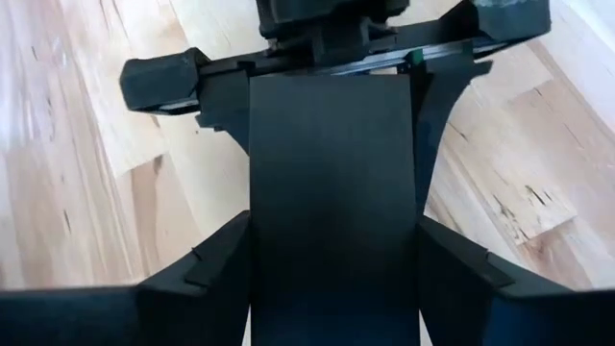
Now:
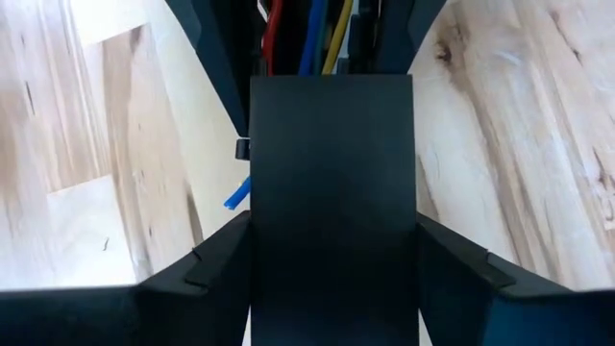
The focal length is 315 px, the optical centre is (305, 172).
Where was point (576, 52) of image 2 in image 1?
[461, 137]
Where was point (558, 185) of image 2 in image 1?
[477, 222]
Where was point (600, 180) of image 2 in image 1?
[500, 214]
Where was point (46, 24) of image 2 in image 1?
[83, 164]
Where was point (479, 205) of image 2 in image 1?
hidden
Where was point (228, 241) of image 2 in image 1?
on the gripper
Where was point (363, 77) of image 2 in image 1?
moved
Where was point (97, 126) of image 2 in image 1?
[129, 236]
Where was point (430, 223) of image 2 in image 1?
on the gripper
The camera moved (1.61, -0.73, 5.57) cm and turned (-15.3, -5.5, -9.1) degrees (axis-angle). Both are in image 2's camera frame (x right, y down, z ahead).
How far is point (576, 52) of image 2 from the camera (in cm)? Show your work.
In image 1: (461, 137)
Lens distortion: small
Corrected for the turn = (461, 137) rotated by (15.3, 5.5, 9.1) degrees = (523, 74)
Shift in x = 523 - 576 = -53 px
Pixels from centre = 523 - 305 = 218 px
Depth = (focal length · move right - pixels from centre · move ahead) / shift = (315 · 1.61 - 218 · 5.57) / (-53) = (507.15 - 1214.26) / (-53) = -707.11 / (-53) = 13.3 cm
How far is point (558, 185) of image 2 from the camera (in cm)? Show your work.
In image 1: (477, 222)
Lens distortion: small
Corrected for the turn = (477, 222) rotated by (15.3, 5.5, 9.1) degrees = (511, 168)
Shift in x = 511 - 558 = -47 px
Pixels from centre = 511 - 305 = 206 px
Depth = (focal length · move right - pixels from centre · move ahead) / shift = (315 · 1.61 - 206 · 5.57) / (-47) = (507.15 - 1147.42) / (-47) = -640.27 / (-47) = 13.6 cm
